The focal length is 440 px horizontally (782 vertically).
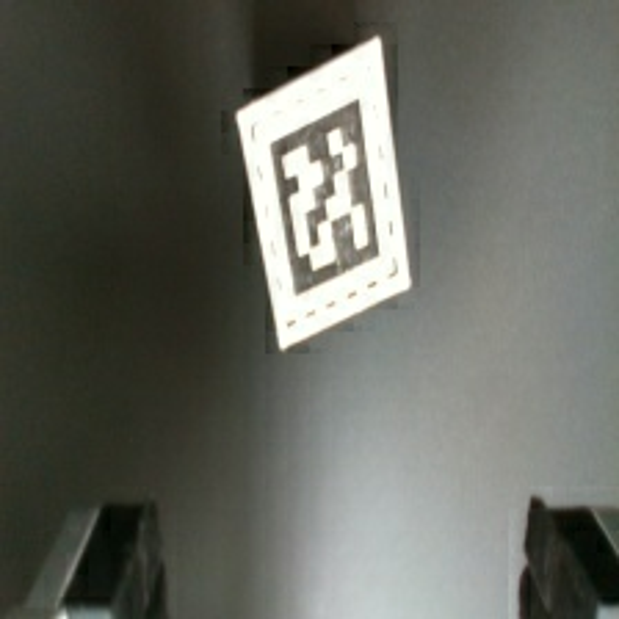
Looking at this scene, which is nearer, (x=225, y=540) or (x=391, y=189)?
(x=391, y=189)

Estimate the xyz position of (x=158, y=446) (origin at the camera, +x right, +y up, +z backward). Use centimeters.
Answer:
(-4.7, -2.4, -13.2)

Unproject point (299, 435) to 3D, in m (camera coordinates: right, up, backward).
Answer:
(-0.004, -0.022, -0.133)

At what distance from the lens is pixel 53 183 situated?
0.390 ft

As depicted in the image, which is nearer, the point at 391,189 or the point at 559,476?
the point at 391,189

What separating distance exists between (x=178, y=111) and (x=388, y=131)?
59mm

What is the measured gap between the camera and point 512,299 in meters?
0.13

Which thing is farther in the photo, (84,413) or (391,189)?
(84,413)

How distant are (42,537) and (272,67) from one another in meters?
0.11

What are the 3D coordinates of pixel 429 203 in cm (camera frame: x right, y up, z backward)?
(3.2, 1.6, -12.2)

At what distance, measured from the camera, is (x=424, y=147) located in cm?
12.0

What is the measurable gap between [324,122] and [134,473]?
0.09 metres

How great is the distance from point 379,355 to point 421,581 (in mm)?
47

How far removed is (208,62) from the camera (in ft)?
0.38

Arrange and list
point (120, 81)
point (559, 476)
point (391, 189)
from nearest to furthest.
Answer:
1. point (391, 189)
2. point (120, 81)
3. point (559, 476)

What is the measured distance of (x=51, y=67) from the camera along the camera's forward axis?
4.50 inches

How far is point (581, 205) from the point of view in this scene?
0.12m

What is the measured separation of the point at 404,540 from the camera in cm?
13.9

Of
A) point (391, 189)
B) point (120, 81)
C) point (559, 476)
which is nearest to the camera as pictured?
point (391, 189)

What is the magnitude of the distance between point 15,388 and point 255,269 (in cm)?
7.3

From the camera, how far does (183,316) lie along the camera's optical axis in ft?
0.41

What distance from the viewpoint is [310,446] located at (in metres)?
0.13
